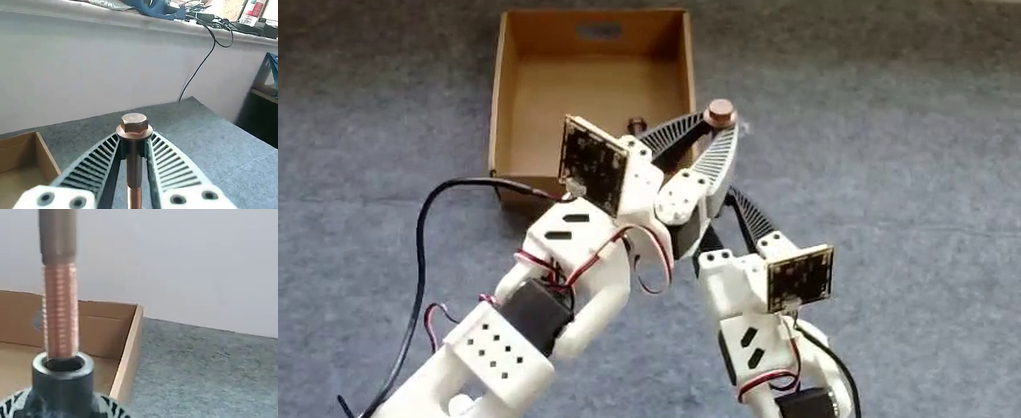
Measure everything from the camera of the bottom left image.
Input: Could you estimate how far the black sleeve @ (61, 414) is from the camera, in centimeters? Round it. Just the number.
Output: 10
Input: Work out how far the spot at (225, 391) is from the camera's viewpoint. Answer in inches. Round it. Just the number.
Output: 14
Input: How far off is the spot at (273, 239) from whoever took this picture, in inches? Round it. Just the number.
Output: 16
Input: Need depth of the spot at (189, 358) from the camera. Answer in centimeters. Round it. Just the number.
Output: 41
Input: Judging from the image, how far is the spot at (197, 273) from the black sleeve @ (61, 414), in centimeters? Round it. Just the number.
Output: 36
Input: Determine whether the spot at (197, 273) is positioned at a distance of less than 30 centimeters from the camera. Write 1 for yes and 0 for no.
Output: 0
